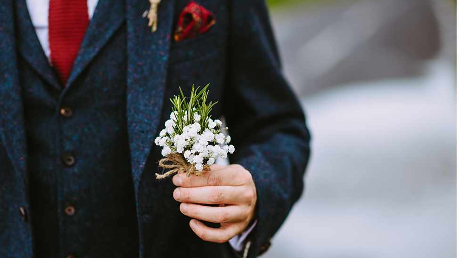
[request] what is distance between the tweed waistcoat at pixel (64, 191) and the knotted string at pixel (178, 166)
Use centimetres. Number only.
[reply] 19.8
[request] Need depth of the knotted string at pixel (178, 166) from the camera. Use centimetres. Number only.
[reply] 59.0
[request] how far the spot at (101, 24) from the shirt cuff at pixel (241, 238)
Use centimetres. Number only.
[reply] 33.2
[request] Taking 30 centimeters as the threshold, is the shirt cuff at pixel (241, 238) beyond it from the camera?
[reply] Yes
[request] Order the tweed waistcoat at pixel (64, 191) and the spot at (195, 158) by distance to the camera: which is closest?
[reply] spot at (195, 158)
